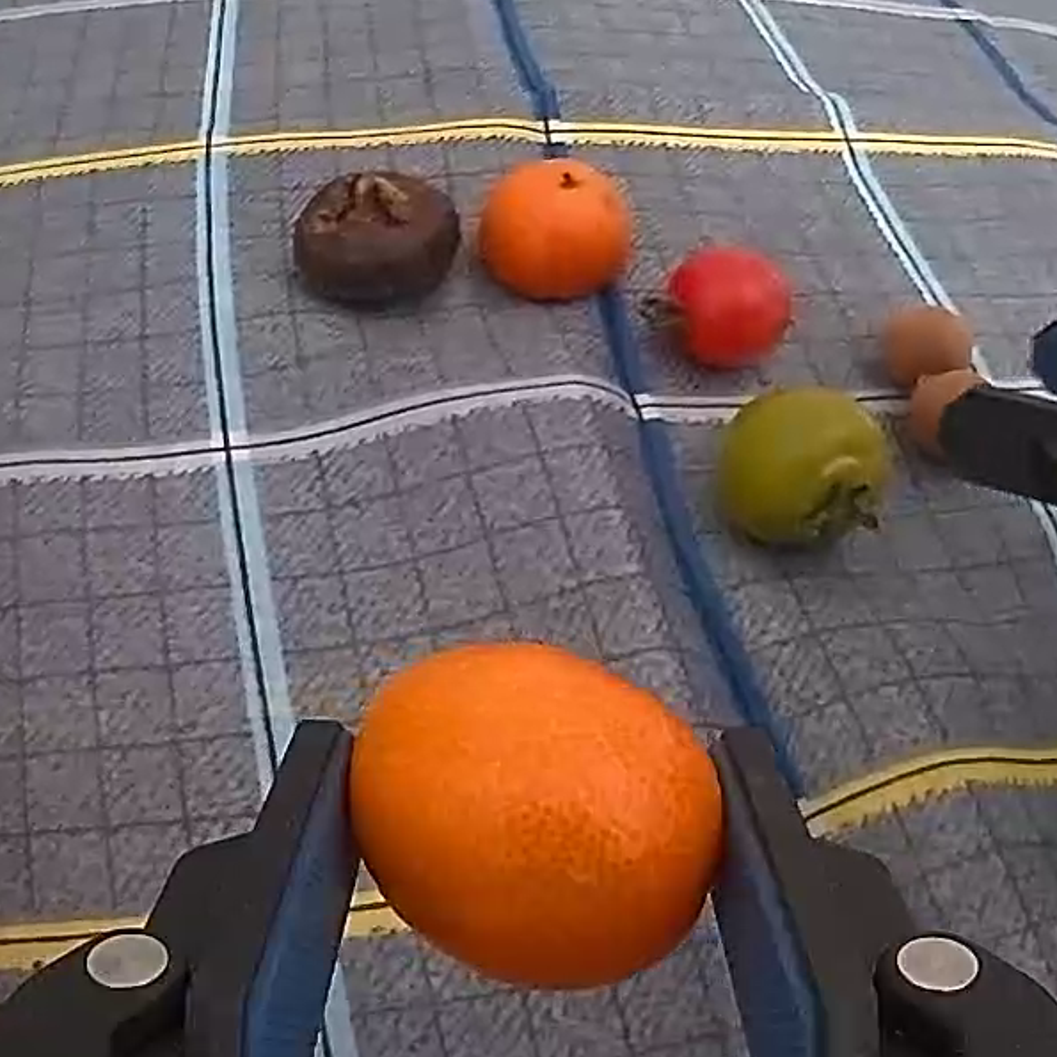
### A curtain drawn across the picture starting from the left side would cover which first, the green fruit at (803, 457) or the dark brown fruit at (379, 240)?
the dark brown fruit

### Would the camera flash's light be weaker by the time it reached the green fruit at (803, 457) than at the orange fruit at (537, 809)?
yes

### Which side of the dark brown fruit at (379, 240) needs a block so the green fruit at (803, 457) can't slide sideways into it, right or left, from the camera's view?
right

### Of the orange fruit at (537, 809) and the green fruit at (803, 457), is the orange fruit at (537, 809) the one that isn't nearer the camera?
no

